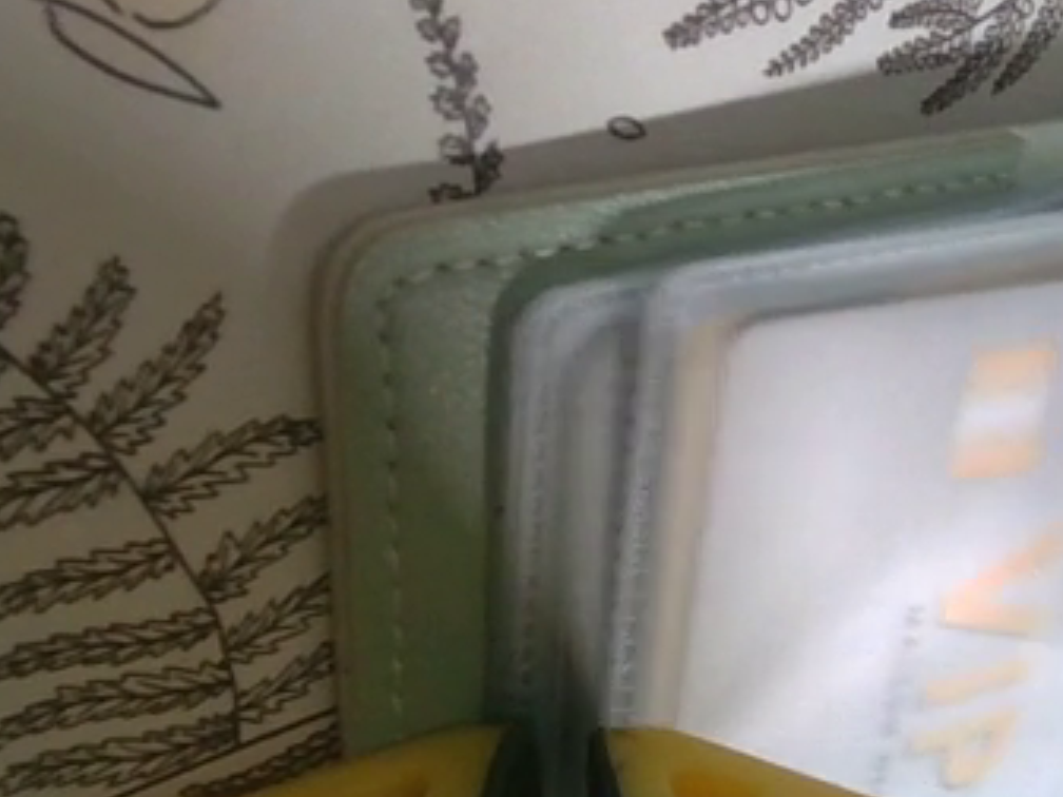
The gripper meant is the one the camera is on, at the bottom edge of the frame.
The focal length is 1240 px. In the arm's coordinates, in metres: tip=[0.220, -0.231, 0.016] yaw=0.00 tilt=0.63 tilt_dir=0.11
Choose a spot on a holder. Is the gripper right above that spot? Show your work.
Holder: pixel (409, 517)
Where the gripper would land: (556, 778)
Error right in the image: about -0.009 m
Error up in the image: about 0.025 m
Image right, in the arm's axes = (cos(yaw), sin(yaw)) = (cos(0.00), sin(0.00)) = (1.000, 0.000)
Image up, in the arm's axes = (-sin(yaw), cos(yaw)) = (0.000, 1.000)
Move = error right * image right + error up * image up = -0.009 * (1.000, 0.000) + 0.025 * (0.000, 1.000) = (-0.009, 0.025) m
Target = tip + move = (0.220, -0.231) + (-0.009, 0.025) = (0.211, -0.206) m
Length of the move = sqrt((-0.009)^2 + 0.025^2) = 0.027 m
Lined up (within 0.02 m)? 0.027 >= 0.02, so no
